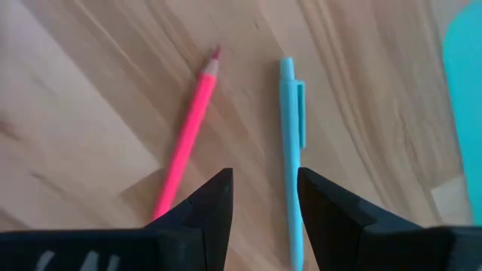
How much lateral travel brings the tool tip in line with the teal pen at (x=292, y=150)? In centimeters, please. Right: 1.6 centimeters
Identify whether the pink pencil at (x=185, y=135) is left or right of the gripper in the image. Left
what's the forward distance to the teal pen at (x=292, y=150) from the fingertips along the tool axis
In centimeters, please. 3.1 centimeters
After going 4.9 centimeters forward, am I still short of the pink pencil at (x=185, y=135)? No
